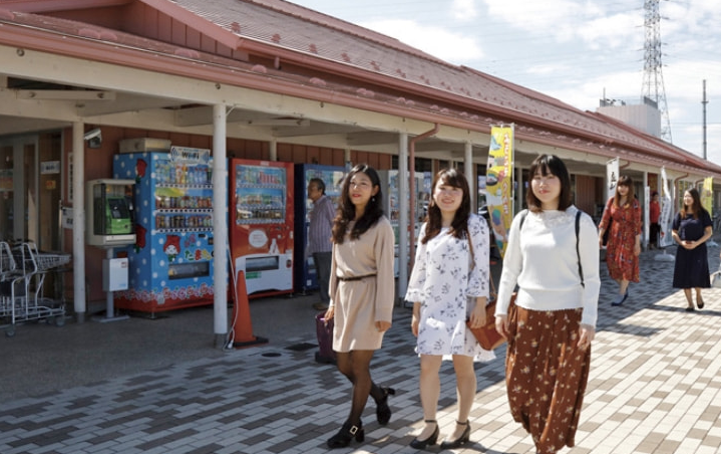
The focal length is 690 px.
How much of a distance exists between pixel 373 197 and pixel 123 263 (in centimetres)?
530

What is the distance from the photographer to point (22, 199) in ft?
32.5

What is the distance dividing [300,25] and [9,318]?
24.5 feet

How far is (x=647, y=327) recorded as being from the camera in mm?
8272

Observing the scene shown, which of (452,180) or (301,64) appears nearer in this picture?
(452,180)

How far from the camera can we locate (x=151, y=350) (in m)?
7.20

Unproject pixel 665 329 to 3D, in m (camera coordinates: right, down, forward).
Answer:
(3.66, 1.23, 8.14)

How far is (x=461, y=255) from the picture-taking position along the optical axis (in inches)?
163

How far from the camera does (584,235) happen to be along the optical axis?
367cm

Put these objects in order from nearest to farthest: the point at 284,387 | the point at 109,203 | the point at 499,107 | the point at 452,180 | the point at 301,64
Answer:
the point at 452,180, the point at 284,387, the point at 109,203, the point at 301,64, the point at 499,107

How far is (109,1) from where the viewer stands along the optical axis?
10.2m

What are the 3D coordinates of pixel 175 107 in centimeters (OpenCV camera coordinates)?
(-253, -164, 952)

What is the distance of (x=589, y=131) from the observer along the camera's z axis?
2081 centimetres

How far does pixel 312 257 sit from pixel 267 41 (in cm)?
337

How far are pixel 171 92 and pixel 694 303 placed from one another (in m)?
8.09

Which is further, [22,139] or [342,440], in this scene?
[22,139]

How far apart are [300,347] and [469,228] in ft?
11.5

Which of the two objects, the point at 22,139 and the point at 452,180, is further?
the point at 22,139

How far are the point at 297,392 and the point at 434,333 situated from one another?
186 cm

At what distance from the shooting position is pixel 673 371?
620 centimetres

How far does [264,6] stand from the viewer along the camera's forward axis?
44.5 feet

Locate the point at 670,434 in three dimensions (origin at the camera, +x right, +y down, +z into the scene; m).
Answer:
(2.07, 1.38, 4.55)

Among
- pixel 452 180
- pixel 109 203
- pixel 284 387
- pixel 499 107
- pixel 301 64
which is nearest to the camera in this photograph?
pixel 452 180
